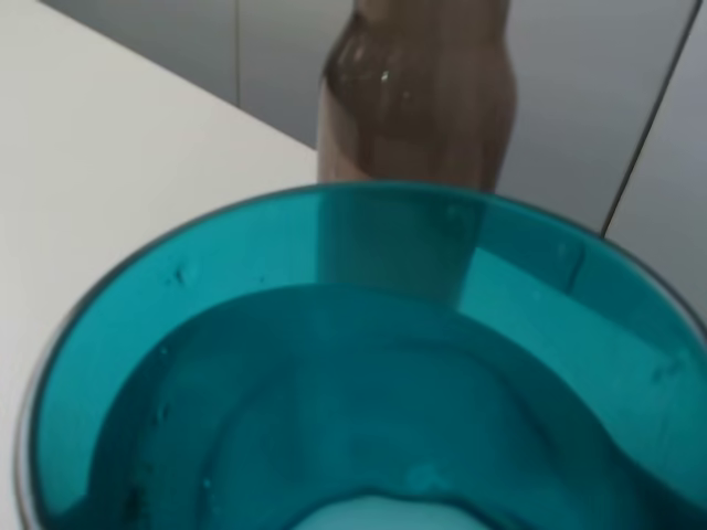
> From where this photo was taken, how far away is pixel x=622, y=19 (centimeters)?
42.4 centimeters
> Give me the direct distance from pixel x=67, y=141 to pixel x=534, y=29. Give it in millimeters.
315 millimeters
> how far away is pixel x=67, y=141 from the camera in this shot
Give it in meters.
0.424 meters
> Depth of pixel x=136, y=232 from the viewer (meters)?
0.365 meters
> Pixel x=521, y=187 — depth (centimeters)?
53.5 centimeters
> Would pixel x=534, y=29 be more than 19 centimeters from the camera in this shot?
yes
